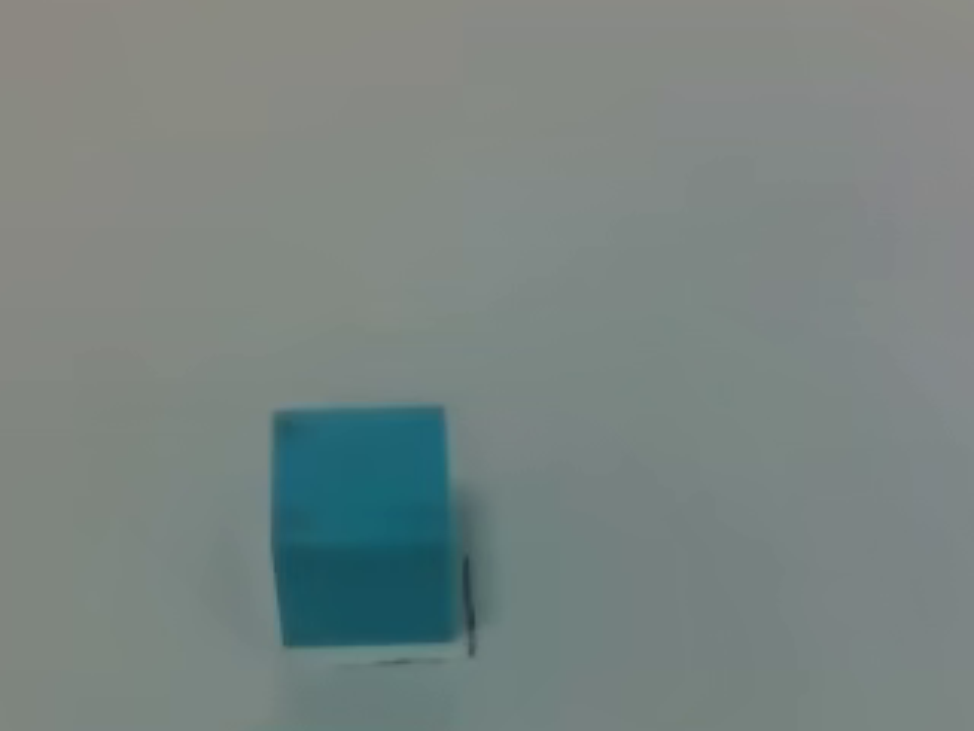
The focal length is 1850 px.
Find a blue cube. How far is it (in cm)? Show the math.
Position in the image: (363, 528)
Opposite edges: (361, 408), (368, 645)
Size in pixels = √((368 − 361)² + (645 − 408)²) = 237 px
Real size ≈ 5.5 cm
Distance = focal length × real size ÷ size in pixels = 1850 × 5.5 ÷ 237 = 42.9 cm
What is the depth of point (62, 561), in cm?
45.4
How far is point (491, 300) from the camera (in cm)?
51.6
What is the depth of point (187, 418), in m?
0.485
